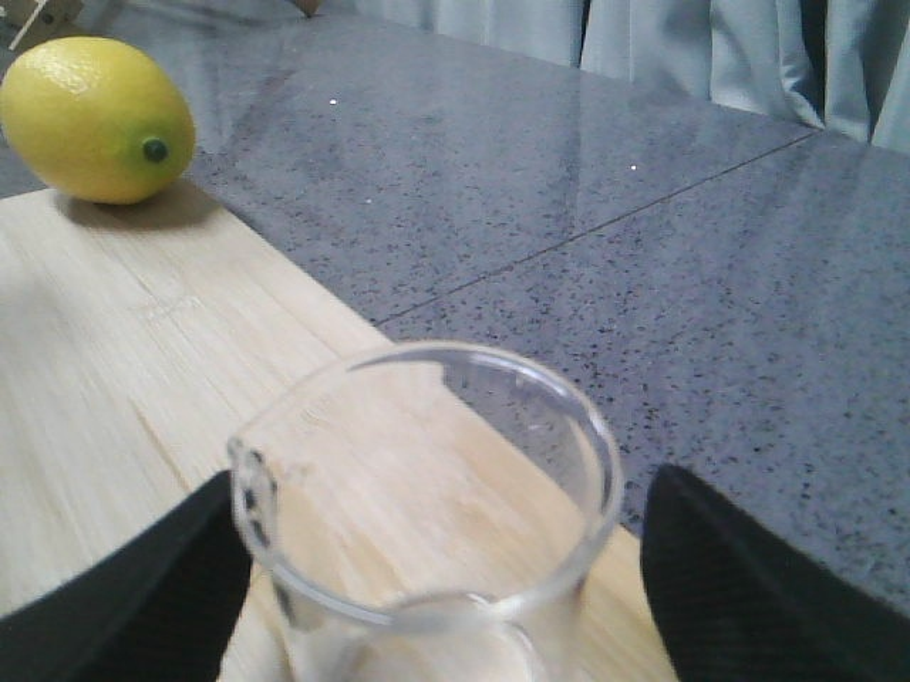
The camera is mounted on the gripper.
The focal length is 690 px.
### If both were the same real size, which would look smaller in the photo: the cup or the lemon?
the lemon

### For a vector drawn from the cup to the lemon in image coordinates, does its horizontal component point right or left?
left

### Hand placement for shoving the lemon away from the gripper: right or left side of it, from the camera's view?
right

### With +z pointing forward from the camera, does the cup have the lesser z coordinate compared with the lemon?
yes

